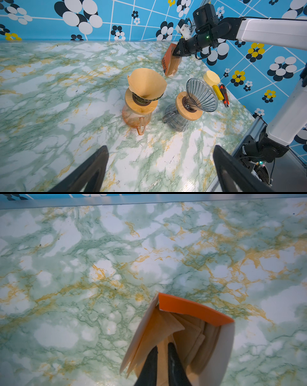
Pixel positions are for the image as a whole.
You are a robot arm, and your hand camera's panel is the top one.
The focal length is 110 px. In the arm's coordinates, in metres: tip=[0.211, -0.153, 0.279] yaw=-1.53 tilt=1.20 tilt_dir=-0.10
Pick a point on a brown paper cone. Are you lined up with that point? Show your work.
Brown paper cone: at (147, 82)
Going straight down, the gripper lands at: (124, 176)
Offset right in the picture ≈ 0.010 m
Offset up in the picture ≈ 0.199 m
Picture right, in the arm's axes = (cos(yaw), sin(yaw)) = (cos(-1.53), sin(-1.53)) = (0.041, -0.999)
Picture up, in the arm's axes = (-sin(yaw), cos(yaw)) = (0.999, 0.041)
Move = offset right × picture right + offset up × picture up = 0.010 × (0.041, -0.999) + 0.199 × (0.999, 0.041) = (0.199, -0.002) m
New position = tip + move = (0.211, -0.153) + (0.199, -0.002) = (0.410, -0.155) m
Distance to move = √(0.199² + (-0.002)²) = 0.199 m
Lined up (within 0.02 m)? 0.199 ≥ 0.02, so no
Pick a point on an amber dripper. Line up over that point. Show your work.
Amber dripper: at (141, 105)
Going straight down, the gripper lands at: (124, 176)
Offset right in the picture ≈ 0.006 m
Offset up in the picture ≈ 0.146 m
Picture right, in the arm's axes = (cos(yaw), sin(yaw)) = (cos(-1.53), sin(-1.53)) = (0.041, -0.999)
Picture up, in the arm's axes = (-sin(yaw), cos(yaw)) = (0.999, 0.041)
Move = offset right × picture right + offset up × picture up = 0.006 × (0.041, -0.999) + 0.146 × (0.999, 0.041) = (0.146, 0.000) m
New position = tip + move = (0.211, -0.153) + (0.146, 0.000) = (0.357, -0.153) m
Distance to move = √(0.146² + 0.000²) = 0.146 m
Lined up before the move (within 0.02 m)? 0.146 ≥ 0.02, so no
